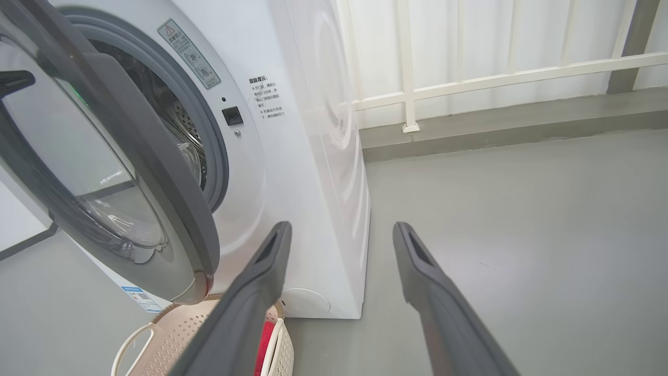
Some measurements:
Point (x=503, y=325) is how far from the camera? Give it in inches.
18.9 inches

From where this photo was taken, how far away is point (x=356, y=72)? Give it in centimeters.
111.3 centimeters

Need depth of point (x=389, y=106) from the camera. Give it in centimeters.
121.2 centimeters

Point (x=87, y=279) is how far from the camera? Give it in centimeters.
93.5 centimeters

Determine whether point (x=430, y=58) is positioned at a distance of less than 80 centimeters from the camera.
No

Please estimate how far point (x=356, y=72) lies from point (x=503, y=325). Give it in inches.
41.5 inches

